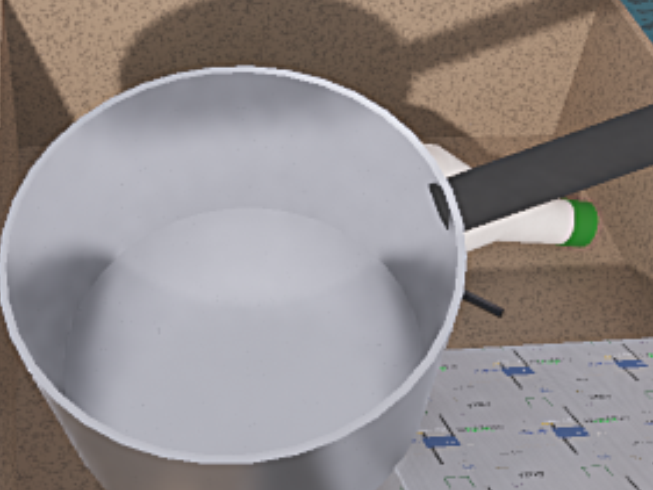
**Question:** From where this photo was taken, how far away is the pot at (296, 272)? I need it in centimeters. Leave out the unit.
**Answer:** 48.3

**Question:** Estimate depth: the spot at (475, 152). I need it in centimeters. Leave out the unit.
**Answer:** 77.3

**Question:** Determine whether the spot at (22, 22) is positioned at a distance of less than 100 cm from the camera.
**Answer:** yes

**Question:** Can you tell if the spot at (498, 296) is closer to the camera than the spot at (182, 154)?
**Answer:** no

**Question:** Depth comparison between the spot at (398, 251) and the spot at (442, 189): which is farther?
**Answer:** spot at (398, 251)

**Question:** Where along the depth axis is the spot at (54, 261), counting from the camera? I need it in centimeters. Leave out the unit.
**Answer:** 43.3

